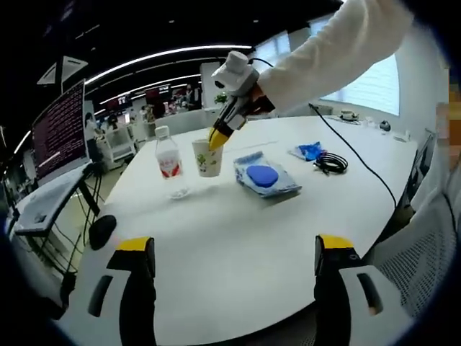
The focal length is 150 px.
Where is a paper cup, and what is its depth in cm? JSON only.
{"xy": [209, 158], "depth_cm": 32.8}
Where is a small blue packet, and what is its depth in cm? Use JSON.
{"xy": [260, 174], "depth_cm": 40.5}
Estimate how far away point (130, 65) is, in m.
3.065
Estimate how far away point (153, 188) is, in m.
0.415
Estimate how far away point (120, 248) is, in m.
0.069
